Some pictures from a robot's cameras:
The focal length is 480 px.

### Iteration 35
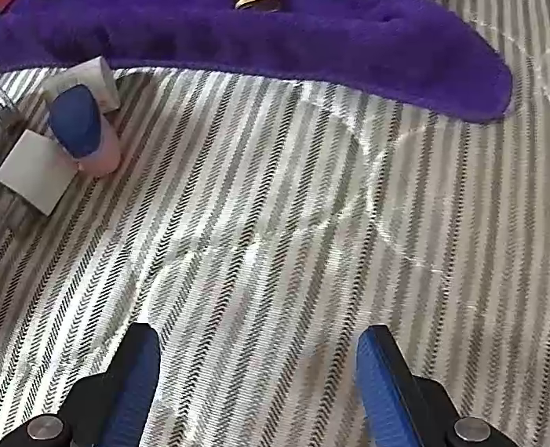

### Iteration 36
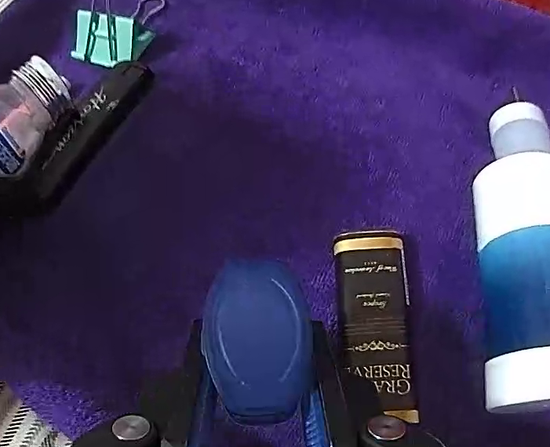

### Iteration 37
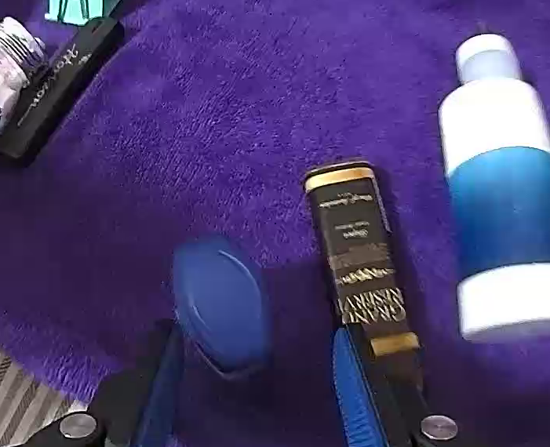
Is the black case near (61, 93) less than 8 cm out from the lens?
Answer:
No.
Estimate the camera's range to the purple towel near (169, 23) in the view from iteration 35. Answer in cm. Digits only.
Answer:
20.5
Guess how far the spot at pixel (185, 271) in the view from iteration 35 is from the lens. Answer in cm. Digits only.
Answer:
18.9
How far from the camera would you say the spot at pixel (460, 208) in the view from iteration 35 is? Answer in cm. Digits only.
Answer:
18.5
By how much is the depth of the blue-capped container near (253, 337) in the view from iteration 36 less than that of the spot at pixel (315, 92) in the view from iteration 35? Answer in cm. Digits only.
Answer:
12.2
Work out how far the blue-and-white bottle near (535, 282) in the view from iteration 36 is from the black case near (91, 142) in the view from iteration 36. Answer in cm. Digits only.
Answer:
17.4
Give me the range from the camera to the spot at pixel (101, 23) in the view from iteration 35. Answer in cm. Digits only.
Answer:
21.3
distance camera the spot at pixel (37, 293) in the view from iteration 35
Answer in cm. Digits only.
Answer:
19.2
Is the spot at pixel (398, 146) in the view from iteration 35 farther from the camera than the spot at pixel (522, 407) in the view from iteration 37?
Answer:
Yes.
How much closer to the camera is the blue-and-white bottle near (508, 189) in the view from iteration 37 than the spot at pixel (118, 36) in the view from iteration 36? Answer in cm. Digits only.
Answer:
9.4
